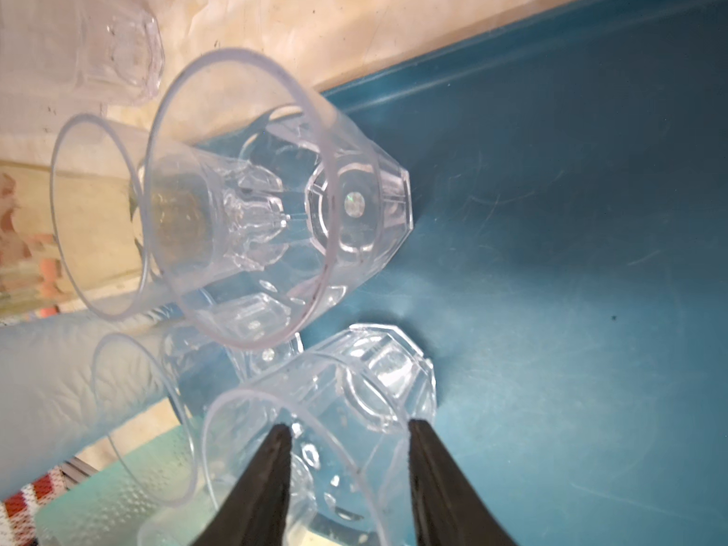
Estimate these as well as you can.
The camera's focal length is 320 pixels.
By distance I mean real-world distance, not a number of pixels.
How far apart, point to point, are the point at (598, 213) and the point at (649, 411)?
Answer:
7.9 cm
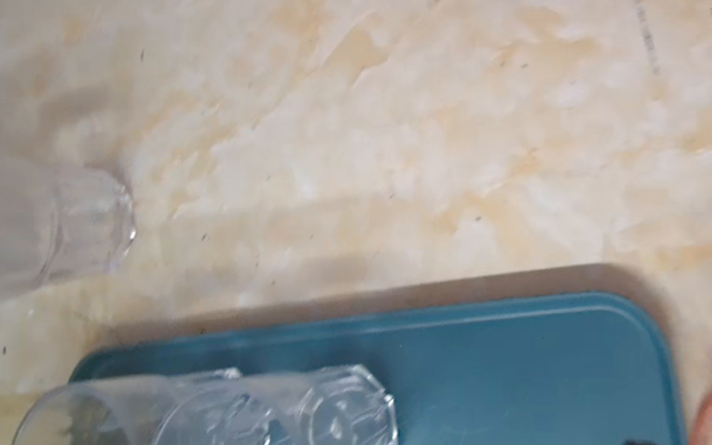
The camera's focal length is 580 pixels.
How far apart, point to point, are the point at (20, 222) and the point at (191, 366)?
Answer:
11.9 cm
